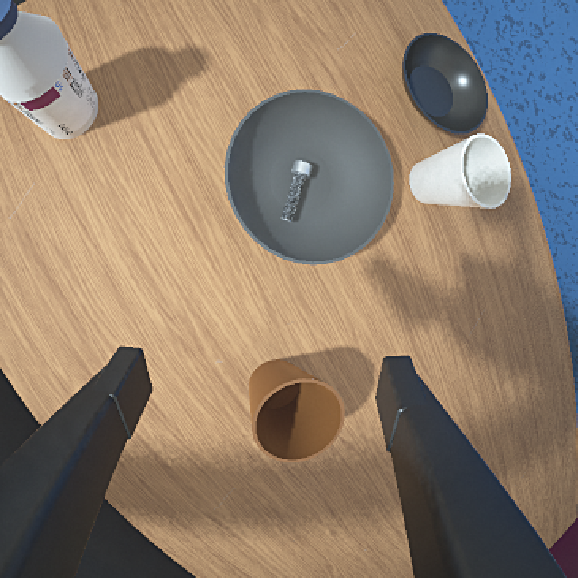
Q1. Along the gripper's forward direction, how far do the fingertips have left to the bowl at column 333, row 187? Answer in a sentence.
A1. The fingertips would come level with the bowl at column 333, row 187 after a forward move of 287 mm.

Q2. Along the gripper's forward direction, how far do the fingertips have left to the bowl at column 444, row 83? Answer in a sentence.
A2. The fingertips would come level with the bowl at column 444, row 83 after a forward move of 380 mm.

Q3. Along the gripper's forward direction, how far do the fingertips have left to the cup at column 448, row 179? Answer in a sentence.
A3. The fingertips would come level with the cup at column 448, row 179 after a forward move of 247 mm.

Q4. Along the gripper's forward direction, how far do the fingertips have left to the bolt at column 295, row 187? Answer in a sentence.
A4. The fingertips would come level with the bolt at column 295, row 187 after a forward move of 259 mm.

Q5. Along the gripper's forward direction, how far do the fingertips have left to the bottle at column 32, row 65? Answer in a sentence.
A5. The fingertips would come level with the bottle at column 32, row 65 after a forward move of 115 mm.

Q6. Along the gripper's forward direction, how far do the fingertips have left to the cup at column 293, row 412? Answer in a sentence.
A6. The fingertips would come level with the cup at column 293, row 412 after a forward move of 185 mm.

